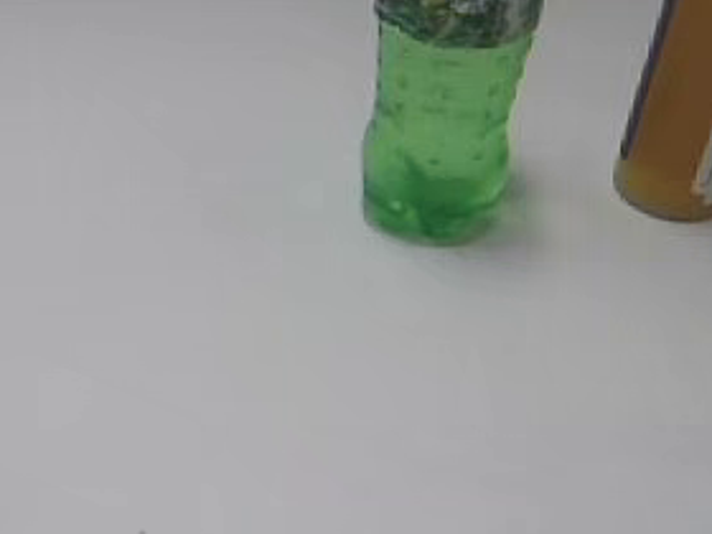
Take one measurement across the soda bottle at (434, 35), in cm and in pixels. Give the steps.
Real size ≈ 5.3 cm
Opposite edges: (379, 24), (528, 55)
Apparent size = √((528 − 379)² + (55 − 24)²) = 152 px
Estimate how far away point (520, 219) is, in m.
0.503
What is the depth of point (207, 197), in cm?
50.9
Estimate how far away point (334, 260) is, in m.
0.483
